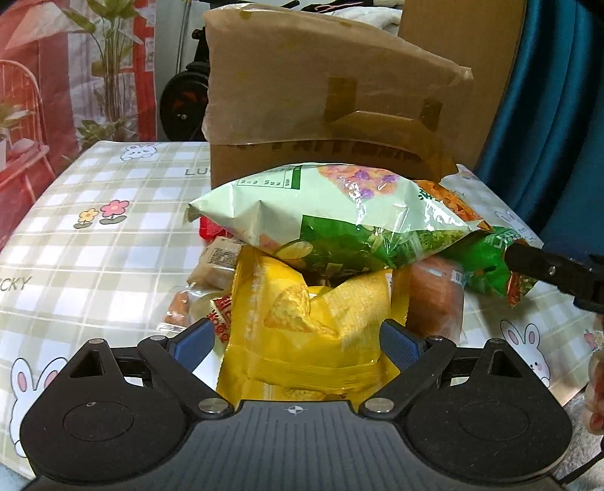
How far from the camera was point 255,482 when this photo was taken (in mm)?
37

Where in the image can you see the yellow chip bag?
(310,336)

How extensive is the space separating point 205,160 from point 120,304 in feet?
0.953

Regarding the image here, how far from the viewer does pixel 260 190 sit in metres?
0.148

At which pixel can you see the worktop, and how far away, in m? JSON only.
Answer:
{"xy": [94, 242], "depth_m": 0.264}

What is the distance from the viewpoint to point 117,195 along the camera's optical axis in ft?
1.092

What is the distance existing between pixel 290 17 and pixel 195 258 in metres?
0.246

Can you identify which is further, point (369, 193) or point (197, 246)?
point (197, 246)

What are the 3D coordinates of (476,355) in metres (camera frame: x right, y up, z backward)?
(0.061, -0.034, -0.078)

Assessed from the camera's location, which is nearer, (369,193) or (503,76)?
(369,193)

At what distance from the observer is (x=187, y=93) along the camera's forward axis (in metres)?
1.113

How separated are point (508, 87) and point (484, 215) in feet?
1.353

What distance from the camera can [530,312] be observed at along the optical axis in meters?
0.269

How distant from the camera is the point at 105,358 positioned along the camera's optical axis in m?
0.071

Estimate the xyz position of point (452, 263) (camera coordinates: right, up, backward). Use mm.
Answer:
(148, -6, -242)

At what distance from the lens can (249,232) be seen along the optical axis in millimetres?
149

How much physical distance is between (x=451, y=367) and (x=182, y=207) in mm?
331

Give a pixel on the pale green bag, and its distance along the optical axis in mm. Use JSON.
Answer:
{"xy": [340, 215], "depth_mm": 145}

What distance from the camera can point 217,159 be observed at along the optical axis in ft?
0.867

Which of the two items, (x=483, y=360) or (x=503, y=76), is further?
(x=503, y=76)
